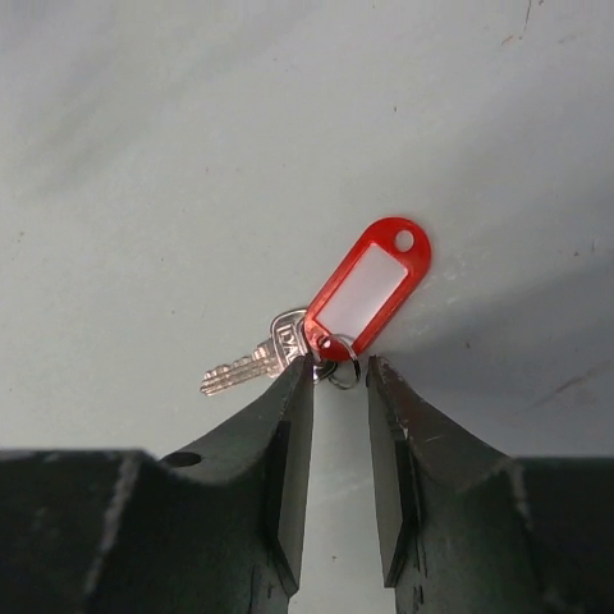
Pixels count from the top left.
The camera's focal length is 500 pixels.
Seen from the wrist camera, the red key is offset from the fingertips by 0.5in right.
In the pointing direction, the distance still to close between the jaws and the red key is 0.9in.
